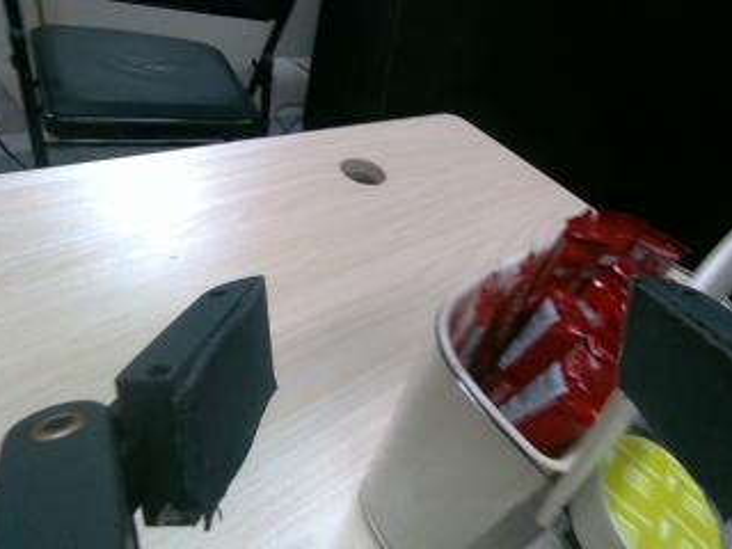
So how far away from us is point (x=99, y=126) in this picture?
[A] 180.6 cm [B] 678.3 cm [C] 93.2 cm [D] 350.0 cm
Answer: [C]
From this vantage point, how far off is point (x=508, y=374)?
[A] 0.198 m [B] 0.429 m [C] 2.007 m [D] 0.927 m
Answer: [A]
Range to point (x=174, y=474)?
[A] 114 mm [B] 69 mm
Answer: [B]
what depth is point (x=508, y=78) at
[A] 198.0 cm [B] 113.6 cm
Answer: [B]
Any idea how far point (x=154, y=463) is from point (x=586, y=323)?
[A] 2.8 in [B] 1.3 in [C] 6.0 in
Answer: [C]
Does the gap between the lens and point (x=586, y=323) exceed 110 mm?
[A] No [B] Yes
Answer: [B]
